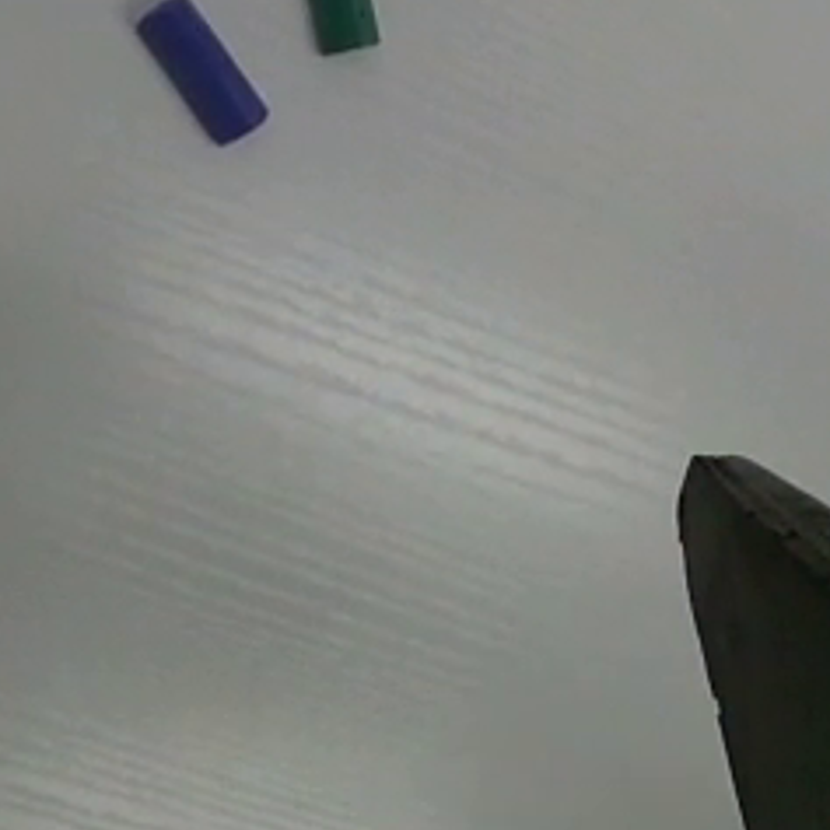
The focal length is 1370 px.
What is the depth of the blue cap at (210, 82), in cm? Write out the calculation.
Physical size ≈ 3.1 cm
Opposite edges: (156, 4), (246, 134)
Size in the image = √((246 − 156)² + (134 − 4)²) = 158 px
Depth = focal length × physical size ÷ size in the image = 1370 × 3.1 ÷ 158 = 26.9 cm
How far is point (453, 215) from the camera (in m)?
0.303
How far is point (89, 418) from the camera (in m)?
0.274
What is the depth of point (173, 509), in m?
0.283
